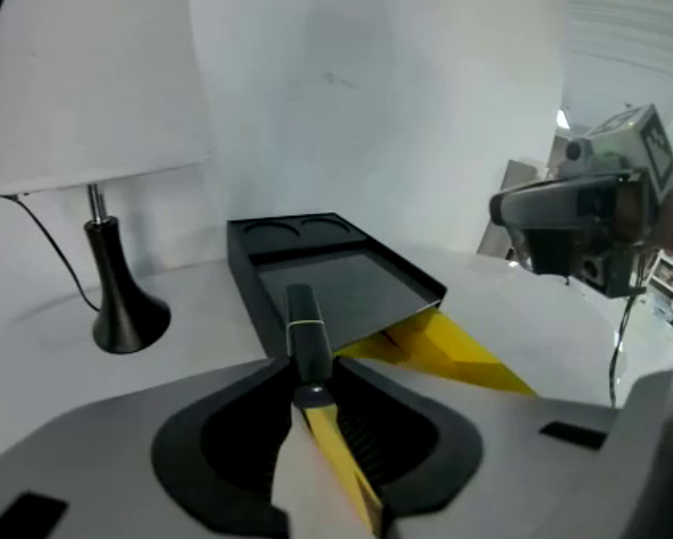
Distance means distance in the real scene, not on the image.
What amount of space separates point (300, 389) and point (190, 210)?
0.33 m

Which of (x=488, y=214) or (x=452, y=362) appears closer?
(x=452, y=362)

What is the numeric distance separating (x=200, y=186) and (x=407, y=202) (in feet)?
1.60

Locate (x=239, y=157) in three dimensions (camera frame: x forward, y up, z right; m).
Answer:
(0.317, 0.168, -0.145)

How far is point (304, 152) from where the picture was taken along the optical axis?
1.225ft

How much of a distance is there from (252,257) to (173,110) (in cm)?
18.7

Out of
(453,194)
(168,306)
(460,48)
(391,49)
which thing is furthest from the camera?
(453,194)

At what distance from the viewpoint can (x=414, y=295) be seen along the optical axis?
0.953 ft

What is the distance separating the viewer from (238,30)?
21.4cm

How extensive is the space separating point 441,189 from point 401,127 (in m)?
0.27

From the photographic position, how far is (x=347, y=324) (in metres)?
0.23

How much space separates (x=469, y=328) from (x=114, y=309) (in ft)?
1.57

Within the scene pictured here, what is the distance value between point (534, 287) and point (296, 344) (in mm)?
646

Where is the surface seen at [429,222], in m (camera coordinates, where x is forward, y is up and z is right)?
(0.705, 0.139, 0.289)

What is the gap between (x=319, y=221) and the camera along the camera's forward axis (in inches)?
15.94

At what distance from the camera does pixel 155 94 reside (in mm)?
97

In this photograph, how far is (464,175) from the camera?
0.70m

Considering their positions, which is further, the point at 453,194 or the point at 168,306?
the point at 453,194

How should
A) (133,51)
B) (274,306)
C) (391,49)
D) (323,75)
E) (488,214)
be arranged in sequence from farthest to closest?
(488,214)
(391,49)
(323,75)
(274,306)
(133,51)

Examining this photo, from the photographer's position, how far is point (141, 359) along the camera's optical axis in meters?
0.20

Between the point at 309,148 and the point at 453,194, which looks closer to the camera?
the point at 309,148

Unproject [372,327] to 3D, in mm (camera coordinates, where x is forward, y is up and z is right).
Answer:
(234, -57, 36)

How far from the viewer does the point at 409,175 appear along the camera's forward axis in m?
0.55
